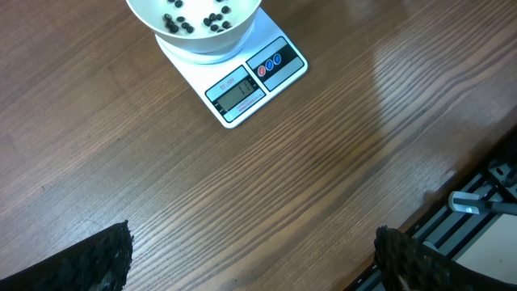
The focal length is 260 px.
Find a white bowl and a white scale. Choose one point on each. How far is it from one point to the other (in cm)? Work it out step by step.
White bowl: pixel (203, 40), depth ~ 28.8 cm
White scale: pixel (237, 79), depth ~ 36.3 cm
Difference across the image ~ 4.0 cm
Depth difference = 36.3 - 28.8 = 7.5 cm
Straight-line distance = sqrt(difference across the image**2 + depth difference**2) = sqrt(4.0**2 + 7.5**2) = 8.5 cm
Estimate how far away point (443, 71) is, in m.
0.398
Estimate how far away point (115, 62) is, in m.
0.384
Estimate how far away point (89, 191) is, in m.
0.352
